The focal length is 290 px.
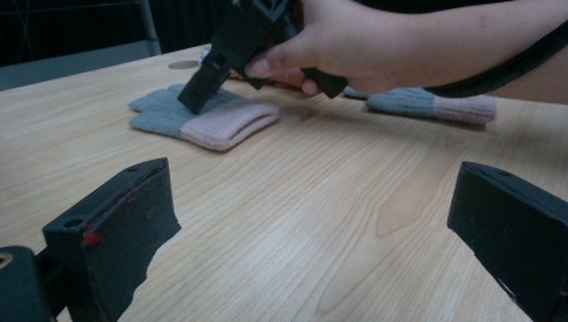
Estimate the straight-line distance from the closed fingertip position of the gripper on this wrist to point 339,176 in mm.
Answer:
106

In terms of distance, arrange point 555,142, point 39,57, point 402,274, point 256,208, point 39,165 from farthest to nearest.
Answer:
point 39,57 > point 555,142 > point 39,165 > point 256,208 > point 402,274

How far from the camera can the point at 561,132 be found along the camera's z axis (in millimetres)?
265

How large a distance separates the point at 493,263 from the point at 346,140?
18.6cm

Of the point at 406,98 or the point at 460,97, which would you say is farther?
the point at 406,98

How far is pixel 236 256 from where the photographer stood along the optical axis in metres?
0.157

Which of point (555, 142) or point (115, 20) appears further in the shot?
point (115, 20)

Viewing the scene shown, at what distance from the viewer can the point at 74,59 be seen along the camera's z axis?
1338 millimetres

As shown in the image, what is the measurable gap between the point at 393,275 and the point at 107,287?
0.129m

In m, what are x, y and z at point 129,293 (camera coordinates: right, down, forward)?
(-0.038, 0.032, 0.071)

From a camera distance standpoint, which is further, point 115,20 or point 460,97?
point 115,20

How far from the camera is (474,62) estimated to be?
207mm

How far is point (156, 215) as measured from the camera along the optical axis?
0.085 metres

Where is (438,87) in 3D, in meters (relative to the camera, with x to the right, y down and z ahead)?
(0.127, -0.060, 0.238)

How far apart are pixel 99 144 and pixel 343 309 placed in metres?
0.242

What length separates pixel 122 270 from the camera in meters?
0.069

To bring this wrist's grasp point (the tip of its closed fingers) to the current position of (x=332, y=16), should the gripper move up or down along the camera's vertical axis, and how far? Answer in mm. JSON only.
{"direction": "up", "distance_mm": 118}

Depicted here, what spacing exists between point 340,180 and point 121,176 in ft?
0.514

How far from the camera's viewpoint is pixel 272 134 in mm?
266

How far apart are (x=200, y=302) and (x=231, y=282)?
0.66 inches

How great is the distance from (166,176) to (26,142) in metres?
0.262

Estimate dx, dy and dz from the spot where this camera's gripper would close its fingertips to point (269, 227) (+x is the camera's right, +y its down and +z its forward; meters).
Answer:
(-0.018, 0.032, 0.061)

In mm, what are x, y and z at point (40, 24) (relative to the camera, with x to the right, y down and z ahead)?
(-1074, -602, 1276)

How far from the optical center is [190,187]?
0.206 meters

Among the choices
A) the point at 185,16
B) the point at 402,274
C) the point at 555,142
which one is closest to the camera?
the point at 402,274

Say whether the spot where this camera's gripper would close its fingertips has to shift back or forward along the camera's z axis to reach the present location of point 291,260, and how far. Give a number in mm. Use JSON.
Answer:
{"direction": "forward", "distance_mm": 41}

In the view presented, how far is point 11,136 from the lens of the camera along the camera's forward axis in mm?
271
